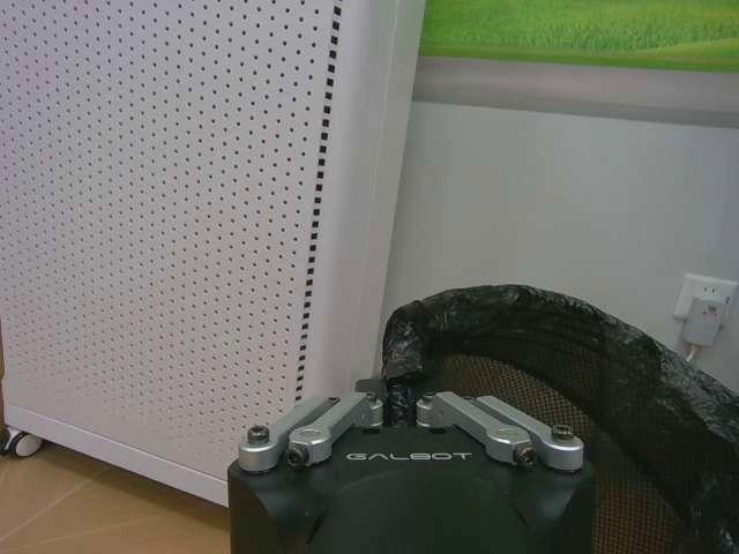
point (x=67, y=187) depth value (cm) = 60
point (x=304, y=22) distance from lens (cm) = 47
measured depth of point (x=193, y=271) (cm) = 57
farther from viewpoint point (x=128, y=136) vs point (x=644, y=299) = point (x=644, y=299)
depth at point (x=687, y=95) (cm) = 77
